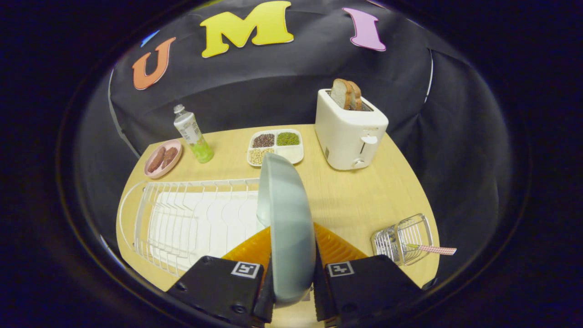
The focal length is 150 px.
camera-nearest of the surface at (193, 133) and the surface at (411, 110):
surface at (193, 133)
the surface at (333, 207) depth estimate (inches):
12.3
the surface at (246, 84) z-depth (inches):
17.6
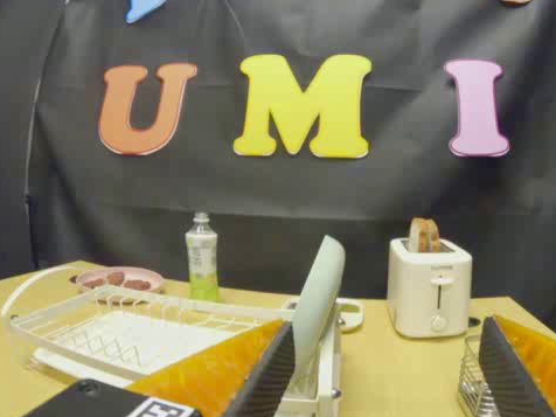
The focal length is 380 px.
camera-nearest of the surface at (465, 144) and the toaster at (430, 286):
toaster at (430, 286)
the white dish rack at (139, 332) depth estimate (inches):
21.2
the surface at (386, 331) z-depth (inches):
23.7
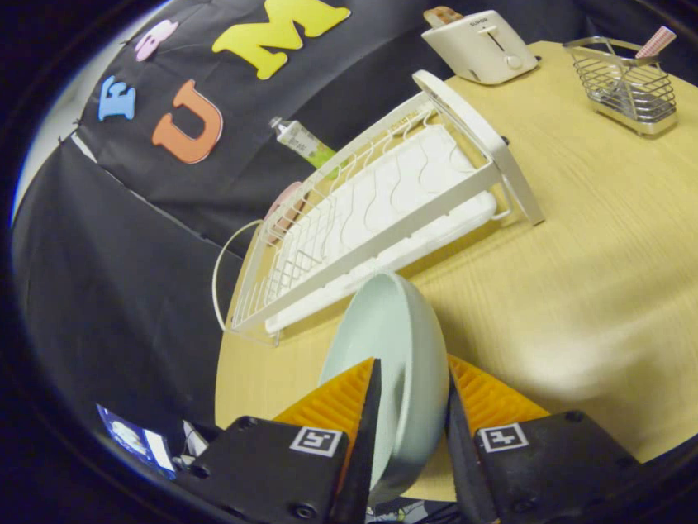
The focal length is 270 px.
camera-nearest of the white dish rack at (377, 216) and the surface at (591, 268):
surface at (591, 268)
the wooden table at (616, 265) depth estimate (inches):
4.1
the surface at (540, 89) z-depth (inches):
9.6
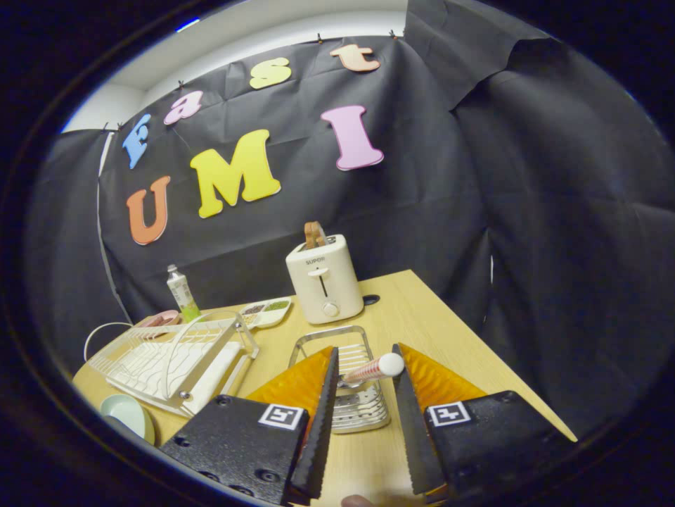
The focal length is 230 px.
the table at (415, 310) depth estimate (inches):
15.3
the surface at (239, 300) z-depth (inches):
31.2
